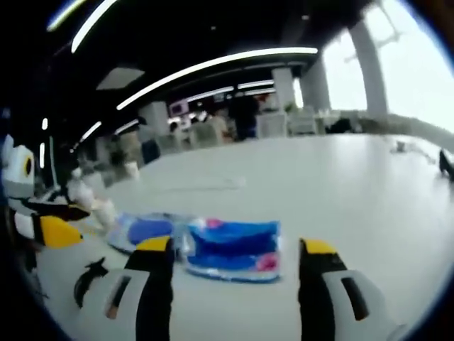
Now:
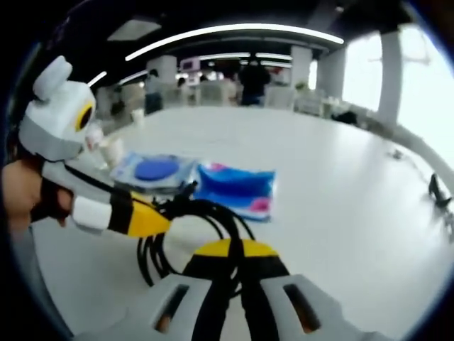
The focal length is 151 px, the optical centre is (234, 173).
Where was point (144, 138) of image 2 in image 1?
[139, 194]
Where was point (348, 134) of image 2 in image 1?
[348, 144]
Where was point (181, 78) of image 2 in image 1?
[173, 122]
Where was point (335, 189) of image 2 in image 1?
[350, 216]
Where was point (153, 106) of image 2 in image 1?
[151, 153]
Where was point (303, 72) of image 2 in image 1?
[288, 92]
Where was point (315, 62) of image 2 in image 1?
[297, 80]
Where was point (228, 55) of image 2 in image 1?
[214, 92]
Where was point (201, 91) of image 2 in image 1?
[194, 133]
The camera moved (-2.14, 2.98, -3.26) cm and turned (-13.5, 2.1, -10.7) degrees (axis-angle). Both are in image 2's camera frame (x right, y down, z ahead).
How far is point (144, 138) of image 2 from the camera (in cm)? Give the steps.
Same point in image 1: (139, 194)
Lens distortion: too large to triangulate
Depth by eye ≈ 47.9 cm
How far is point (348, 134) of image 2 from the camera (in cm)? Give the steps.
Same point in image 1: (348, 144)
Lens distortion: too large to triangulate
Depth by eye ≈ 58.1 cm
